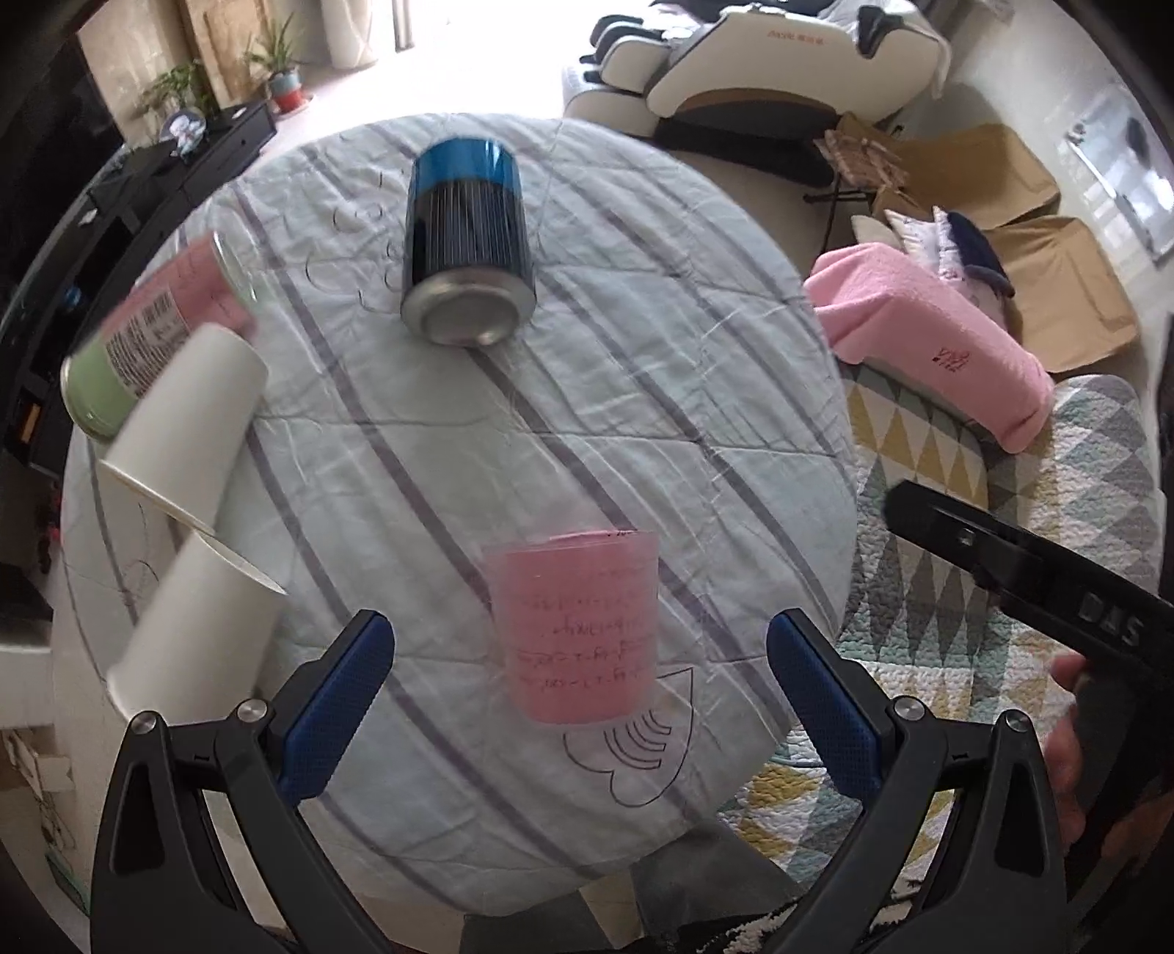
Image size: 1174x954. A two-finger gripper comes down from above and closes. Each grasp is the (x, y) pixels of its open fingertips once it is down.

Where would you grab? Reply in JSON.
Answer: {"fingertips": [[388, 247], [544, 231]]}

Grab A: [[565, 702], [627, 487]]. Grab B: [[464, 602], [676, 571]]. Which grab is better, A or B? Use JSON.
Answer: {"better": "B", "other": "slips"}

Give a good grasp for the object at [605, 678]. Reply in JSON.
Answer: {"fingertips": [[470, 638], [678, 619]]}

